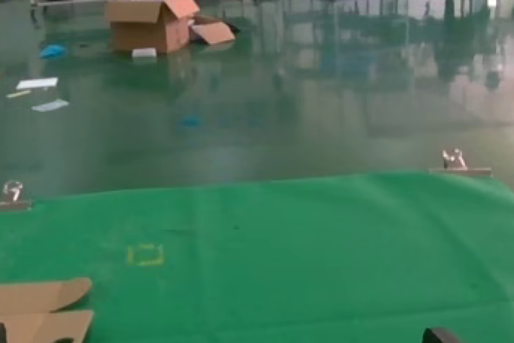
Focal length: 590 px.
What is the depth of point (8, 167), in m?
2.92
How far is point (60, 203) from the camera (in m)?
0.76
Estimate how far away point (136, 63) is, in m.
4.62
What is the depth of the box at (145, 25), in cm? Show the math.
Physical span ≈ 60.0 cm
Endpoints: (110, 29), (187, 22)
Span in the image = √((187 − 110)² + (29 − 22)²) = 77 px
Distance from the camera = focal length × physical span / span in the image = 590 × 60.0 / 77 = 459.7 cm
